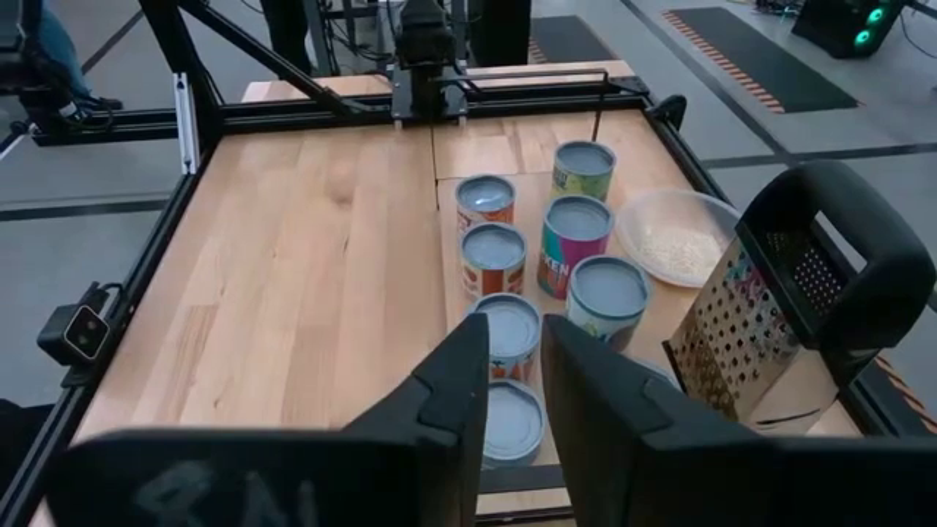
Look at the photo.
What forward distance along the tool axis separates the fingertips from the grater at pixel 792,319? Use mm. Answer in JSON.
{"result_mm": 167}

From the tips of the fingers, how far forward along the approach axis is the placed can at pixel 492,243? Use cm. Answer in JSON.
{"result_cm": 33.9}

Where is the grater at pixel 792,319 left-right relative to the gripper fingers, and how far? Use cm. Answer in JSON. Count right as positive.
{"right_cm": 19.5}

